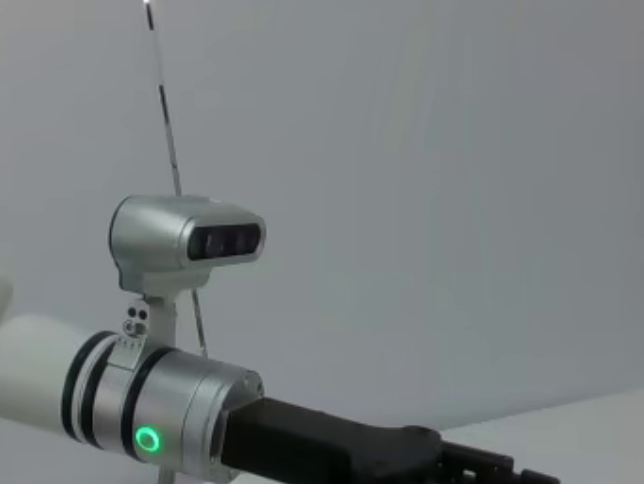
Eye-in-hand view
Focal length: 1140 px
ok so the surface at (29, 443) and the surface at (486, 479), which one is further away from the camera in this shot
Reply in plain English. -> Of the surface at (29, 443) and the surface at (486, 479), the one with the larger depth is the surface at (29, 443).
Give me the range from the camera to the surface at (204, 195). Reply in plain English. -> From where the picture was taken, the surface at (204, 195) is about 85.5 cm away.
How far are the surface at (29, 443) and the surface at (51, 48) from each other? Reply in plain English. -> A string stretched from the surface at (29, 443) to the surface at (51, 48) would measure 28.8 cm.
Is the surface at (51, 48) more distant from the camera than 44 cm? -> Yep
